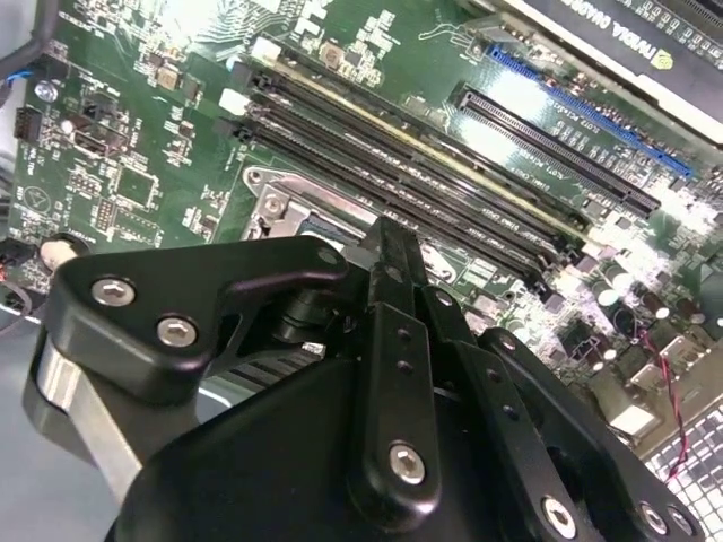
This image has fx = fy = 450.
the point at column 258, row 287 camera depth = 9.2 cm
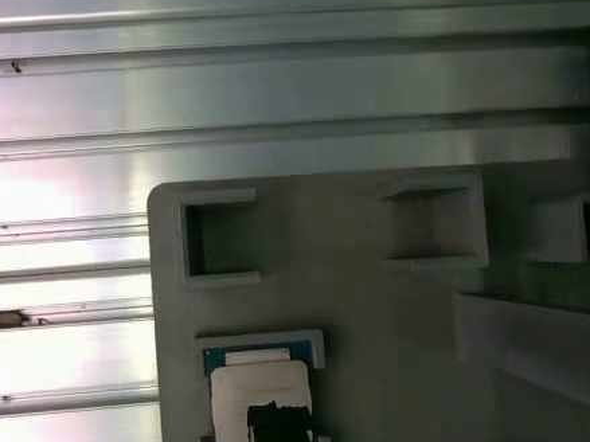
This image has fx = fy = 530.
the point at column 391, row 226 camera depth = 25.7 cm
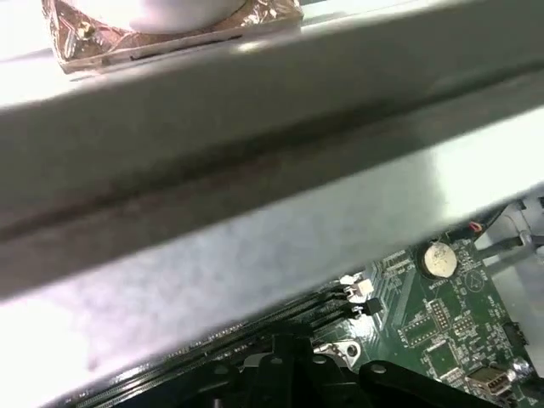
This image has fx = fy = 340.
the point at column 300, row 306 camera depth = 17.2 cm
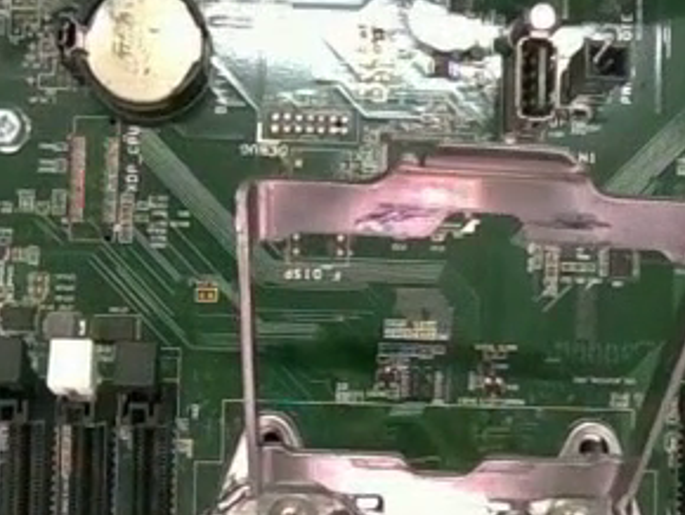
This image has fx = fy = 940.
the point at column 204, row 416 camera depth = 16.1 cm
